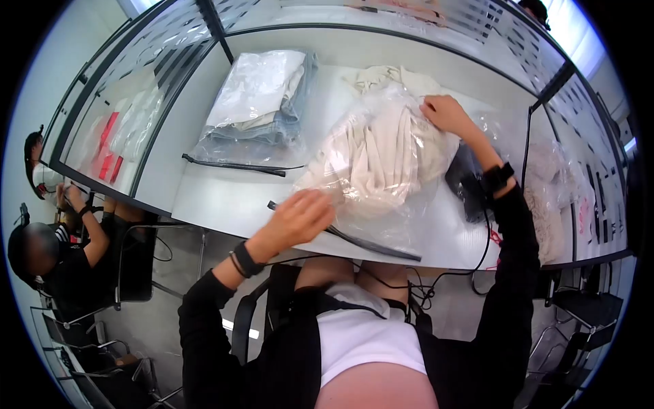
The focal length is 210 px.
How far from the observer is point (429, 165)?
32.6cm

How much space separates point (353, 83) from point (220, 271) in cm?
50.2

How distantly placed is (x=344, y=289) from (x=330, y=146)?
32.5cm

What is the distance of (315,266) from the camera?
0.58m

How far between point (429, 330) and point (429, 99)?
52.2cm

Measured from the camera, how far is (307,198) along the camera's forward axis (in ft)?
0.97

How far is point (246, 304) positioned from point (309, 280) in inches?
7.25

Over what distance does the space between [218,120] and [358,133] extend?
279 mm

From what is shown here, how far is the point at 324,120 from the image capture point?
17.47 inches

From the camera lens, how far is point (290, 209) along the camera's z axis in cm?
28.4

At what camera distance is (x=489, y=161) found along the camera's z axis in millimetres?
238

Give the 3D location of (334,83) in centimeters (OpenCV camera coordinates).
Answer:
(3.2, -30.8, 47.8)

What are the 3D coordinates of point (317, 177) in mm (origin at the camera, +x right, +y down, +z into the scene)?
(-6, -40, 338)

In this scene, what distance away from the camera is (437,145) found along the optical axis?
1.035 feet

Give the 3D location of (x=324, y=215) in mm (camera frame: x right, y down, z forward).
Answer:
(4, 18, 292)

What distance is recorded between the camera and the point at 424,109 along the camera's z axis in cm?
32.4

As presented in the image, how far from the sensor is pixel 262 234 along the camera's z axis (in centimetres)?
30.0

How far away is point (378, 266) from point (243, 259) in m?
0.41
